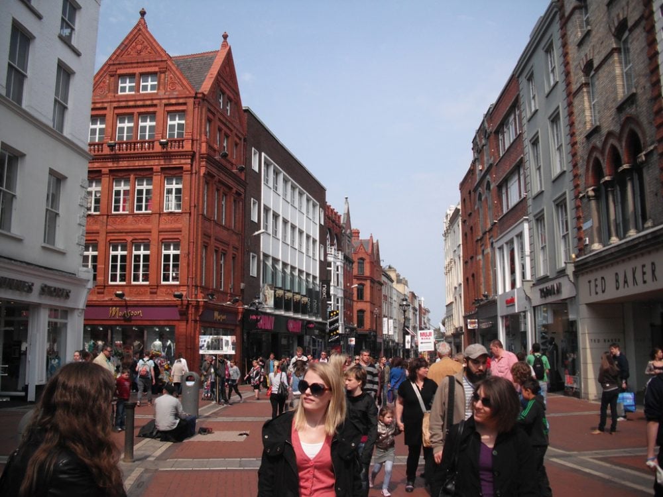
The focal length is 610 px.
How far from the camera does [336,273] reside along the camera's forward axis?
67562 mm

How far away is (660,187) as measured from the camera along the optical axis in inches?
620

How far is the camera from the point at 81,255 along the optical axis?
64.3 ft

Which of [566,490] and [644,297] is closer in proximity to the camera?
[566,490]

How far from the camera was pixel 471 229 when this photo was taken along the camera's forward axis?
138ft

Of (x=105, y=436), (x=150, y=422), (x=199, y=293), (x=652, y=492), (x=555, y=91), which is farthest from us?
(x=199, y=293)

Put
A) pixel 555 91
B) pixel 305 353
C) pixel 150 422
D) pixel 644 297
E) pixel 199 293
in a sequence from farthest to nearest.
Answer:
pixel 305 353, pixel 199 293, pixel 555 91, pixel 644 297, pixel 150 422

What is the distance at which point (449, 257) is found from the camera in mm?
58062

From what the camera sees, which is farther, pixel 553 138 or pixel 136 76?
pixel 136 76

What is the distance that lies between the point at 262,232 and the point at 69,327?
21.6 meters

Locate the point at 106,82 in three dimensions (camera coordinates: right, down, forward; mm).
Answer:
(-12598, -9295, 33938)

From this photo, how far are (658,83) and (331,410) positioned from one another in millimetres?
15278

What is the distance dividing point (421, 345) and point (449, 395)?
20941mm

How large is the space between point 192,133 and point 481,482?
31.1 meters

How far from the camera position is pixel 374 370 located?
13.5 meters

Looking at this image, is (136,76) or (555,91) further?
(136,76)

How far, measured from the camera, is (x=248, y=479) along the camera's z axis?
30.8ft

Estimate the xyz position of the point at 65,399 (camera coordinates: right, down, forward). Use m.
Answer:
(-1.21, 0.69, 2.76)

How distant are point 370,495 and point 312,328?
43.5 m

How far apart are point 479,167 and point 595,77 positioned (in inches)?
738

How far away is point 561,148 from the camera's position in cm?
2306

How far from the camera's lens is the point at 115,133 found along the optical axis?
33.4m

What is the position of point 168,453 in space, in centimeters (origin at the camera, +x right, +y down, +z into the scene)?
(-316, 398, 1177)
